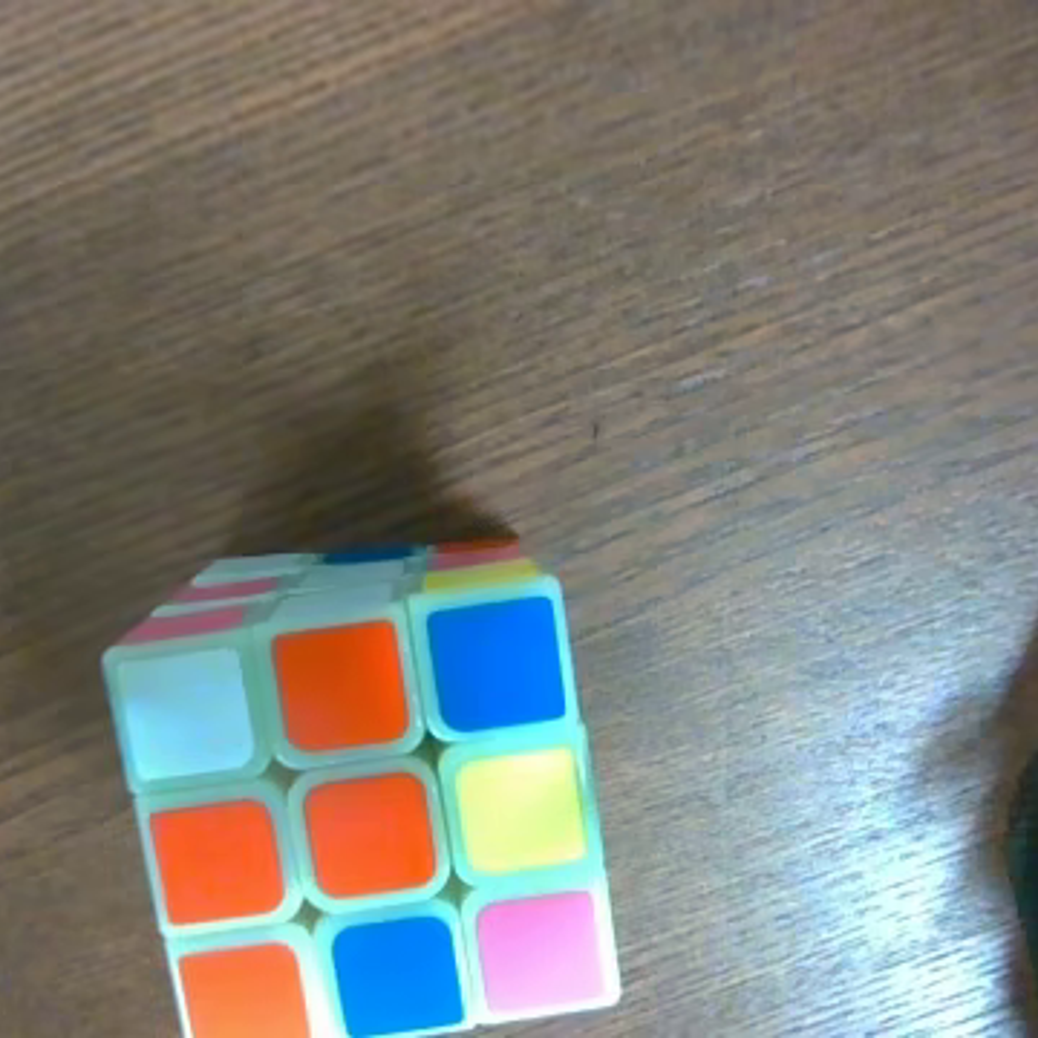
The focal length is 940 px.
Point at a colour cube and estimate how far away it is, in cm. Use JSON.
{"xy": [347, 707], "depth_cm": 11.3}
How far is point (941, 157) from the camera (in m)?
0.16
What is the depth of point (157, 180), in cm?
16.1
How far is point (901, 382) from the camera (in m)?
0.17
